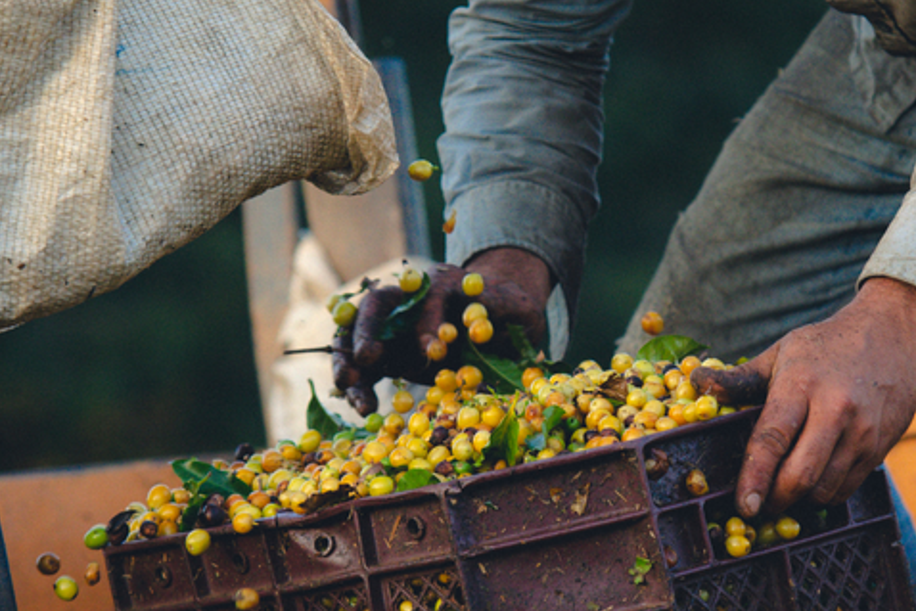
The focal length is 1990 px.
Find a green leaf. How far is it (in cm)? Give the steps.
Pixel: (207, 477)
Edge pixels: (169, 464), (250, 491)
Span in pixels = sqrt((250 - 169)**2 + (491 - 464)**2) = 85 px
Physical span ~ 6.0 cm
Depth = focal length * physical span / span in pixels = 1990 * 6.0 / 85 = 140.5 cm
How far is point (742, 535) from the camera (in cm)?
127.4
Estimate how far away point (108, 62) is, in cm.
123.7
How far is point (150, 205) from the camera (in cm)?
126.1
